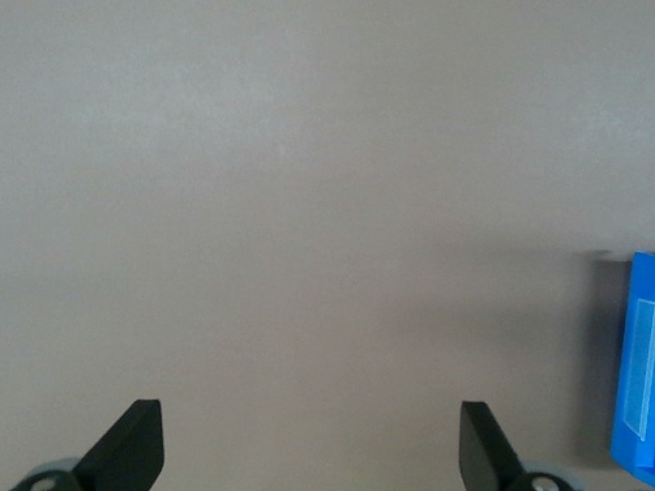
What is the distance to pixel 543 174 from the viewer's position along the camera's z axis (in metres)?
0.571

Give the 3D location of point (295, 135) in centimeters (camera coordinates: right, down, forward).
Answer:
(-3.6, -12.6, 58.0)

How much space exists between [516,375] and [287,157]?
1.238 feet

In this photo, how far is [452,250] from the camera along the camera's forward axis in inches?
23.12

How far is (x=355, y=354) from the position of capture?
615mm

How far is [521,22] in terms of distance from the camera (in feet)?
1.800

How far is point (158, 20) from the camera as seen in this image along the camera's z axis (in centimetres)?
56.9

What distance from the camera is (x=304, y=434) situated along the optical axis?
63.8cm

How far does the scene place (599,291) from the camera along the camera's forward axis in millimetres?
581

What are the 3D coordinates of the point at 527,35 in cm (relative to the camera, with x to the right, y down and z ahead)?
(22.3, -23.3, 55.1)

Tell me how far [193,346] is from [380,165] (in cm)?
31.8

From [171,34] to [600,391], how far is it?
65.4cm

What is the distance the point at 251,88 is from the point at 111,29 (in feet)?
0.560

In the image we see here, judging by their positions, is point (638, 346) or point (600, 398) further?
point (600, 398)

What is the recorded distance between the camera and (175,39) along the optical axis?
0.571 metres

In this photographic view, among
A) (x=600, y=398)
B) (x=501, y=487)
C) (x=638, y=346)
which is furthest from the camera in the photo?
(x=600, y=398)

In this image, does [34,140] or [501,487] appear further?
[34,140]

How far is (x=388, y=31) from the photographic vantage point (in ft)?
1.819

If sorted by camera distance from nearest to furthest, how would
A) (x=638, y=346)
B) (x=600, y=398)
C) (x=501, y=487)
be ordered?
(x=501, y=487) < (x=638, y=346) < (x=600, y=398)

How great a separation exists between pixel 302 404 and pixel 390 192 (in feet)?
0.929

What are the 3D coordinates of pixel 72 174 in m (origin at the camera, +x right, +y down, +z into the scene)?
(-0.302, -0.084, 0.606)

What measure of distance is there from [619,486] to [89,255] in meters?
0.711
